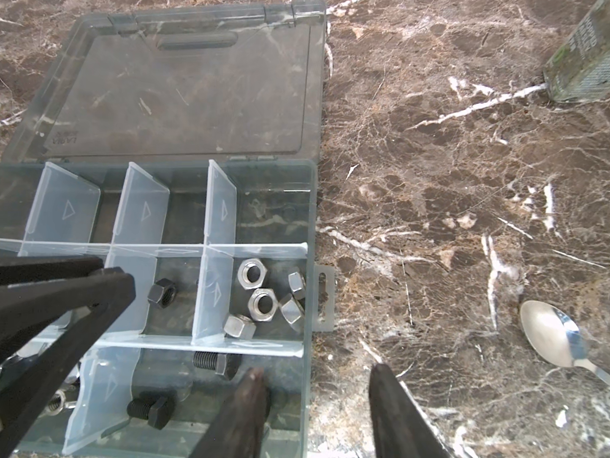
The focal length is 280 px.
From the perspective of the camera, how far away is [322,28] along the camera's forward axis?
1.019 feet

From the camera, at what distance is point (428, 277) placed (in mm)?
236

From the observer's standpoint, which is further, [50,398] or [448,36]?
[448,36]

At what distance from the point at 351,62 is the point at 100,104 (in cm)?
28.4

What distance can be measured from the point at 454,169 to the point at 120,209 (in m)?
0.28

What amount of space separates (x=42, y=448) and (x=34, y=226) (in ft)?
0.48

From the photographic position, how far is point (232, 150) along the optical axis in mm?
290

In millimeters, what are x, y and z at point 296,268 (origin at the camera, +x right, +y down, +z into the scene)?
(-6, 30, 234)

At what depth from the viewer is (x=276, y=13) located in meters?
0.32

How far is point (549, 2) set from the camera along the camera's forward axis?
0.931ft

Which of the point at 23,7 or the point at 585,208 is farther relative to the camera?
the point at 23,7

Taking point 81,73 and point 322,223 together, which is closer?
point 322,223

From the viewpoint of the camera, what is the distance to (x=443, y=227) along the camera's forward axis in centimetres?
24.4

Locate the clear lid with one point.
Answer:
(185, 83)

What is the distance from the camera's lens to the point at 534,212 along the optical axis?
0.773ft

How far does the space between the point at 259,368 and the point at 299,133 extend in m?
0.20

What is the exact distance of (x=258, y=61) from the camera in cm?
31.3

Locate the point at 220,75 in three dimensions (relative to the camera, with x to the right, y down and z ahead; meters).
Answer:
(-0.093, -0.159, 0.315)
